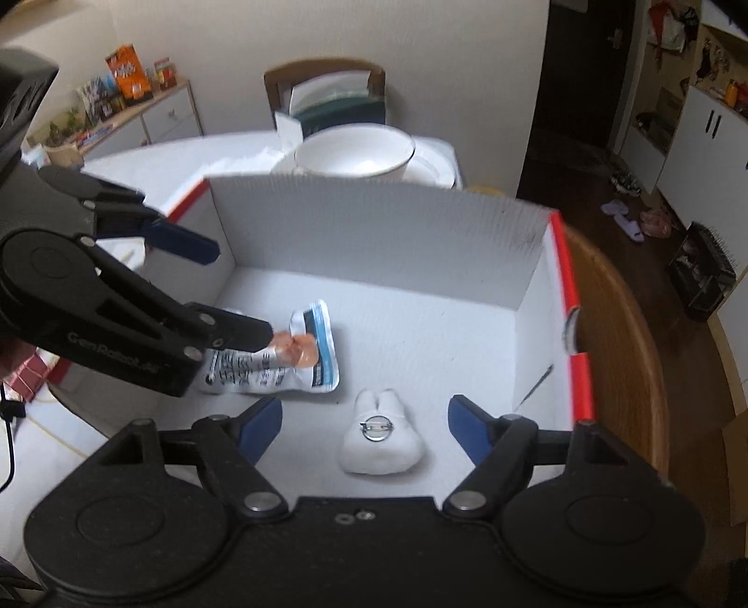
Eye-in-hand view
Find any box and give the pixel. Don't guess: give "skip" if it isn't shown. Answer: (374,234)
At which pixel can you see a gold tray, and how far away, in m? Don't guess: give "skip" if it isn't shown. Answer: skip
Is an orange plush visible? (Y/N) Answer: N
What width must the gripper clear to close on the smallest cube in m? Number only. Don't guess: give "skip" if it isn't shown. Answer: skip
